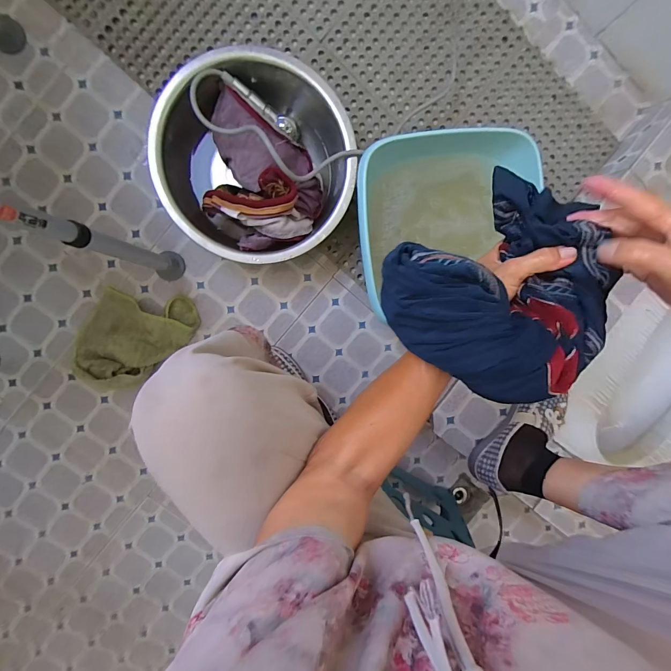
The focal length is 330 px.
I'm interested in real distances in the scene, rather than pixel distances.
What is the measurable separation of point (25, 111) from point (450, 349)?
34.55 inches

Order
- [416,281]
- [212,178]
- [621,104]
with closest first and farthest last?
[416,281] → [212,178] → [621,104]

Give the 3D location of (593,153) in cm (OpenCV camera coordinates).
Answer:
(53.9, -38.1, 68.2)

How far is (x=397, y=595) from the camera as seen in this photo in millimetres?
215

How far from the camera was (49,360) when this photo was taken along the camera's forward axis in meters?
0.65

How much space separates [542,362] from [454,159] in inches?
17.96

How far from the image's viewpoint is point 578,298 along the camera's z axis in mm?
329

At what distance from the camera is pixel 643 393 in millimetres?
721

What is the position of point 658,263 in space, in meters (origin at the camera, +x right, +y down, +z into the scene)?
(0.267, -0.059, 0.269)

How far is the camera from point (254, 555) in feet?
0.75

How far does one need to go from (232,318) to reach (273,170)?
292 mm

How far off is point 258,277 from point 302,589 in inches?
21.96

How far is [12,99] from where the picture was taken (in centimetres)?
61.7

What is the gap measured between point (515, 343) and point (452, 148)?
457mm

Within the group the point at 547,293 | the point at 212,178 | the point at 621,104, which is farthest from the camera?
the point at 621,104

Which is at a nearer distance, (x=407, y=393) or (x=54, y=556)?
(x=407, y=393)

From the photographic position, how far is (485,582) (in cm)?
24.0

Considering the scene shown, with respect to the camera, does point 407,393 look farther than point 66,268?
No

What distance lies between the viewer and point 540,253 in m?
0.33

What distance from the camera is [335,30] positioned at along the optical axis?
62.0 cm

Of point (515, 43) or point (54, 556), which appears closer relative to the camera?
point (515, 43)

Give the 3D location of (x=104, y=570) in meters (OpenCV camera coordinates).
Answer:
(-0.508, 0.516, 0.717)

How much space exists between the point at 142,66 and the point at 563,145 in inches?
33.20
